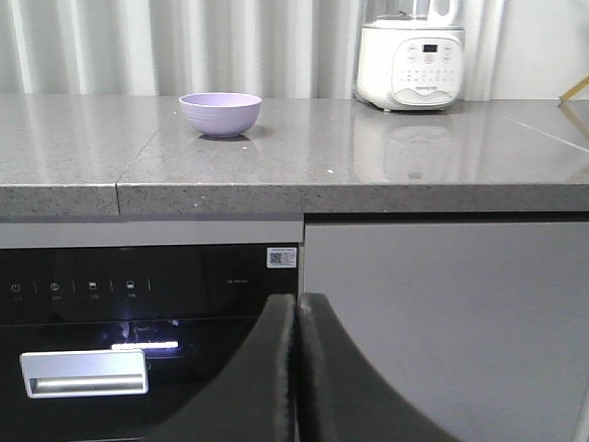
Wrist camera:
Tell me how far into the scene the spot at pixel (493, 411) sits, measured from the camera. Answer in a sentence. It's roughly 80.8 cm from the lens.
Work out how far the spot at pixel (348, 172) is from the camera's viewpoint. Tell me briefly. Looks like 66.7 cm.
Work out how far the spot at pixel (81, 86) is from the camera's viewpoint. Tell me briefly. Roughly 117.4 cm.
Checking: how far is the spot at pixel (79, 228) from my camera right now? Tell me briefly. 62.8 cm.
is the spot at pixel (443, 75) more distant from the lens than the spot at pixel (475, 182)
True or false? true
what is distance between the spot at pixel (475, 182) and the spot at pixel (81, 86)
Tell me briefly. Somewhere around 94.0 cm.
